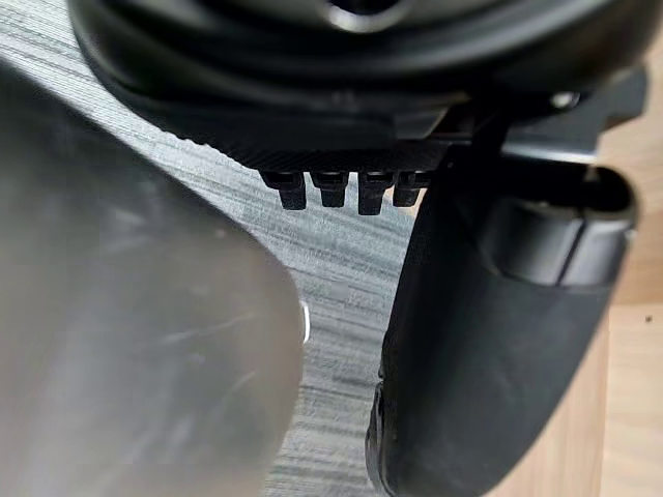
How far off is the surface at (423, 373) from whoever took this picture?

0.062 m

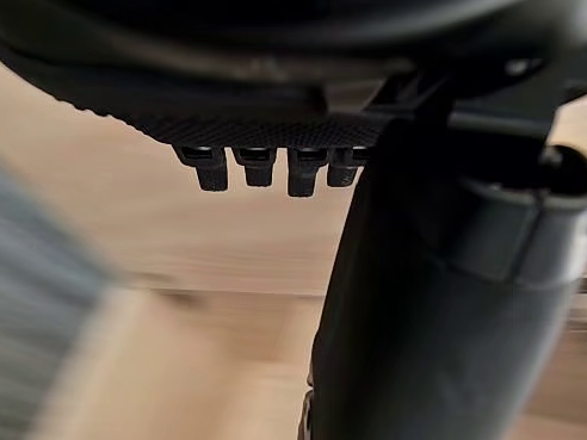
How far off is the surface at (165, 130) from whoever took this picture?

0.080 m

